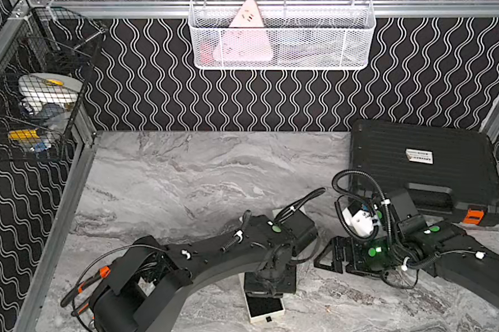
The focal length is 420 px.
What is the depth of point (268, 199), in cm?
108.6
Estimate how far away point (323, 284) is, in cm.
94.0
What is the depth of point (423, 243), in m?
0.632
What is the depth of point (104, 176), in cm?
114.3
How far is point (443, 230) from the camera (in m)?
0.645
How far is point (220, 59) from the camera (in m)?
0.917
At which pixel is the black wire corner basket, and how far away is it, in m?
(49, 117), 0.863 m
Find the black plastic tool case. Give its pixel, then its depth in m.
(459, 173), 1.051 m
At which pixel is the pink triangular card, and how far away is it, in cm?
(246, 39), 87.9 cm
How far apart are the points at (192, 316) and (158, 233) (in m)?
0.230
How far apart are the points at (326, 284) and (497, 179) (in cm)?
50.7
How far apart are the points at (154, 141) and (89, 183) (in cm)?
21.3
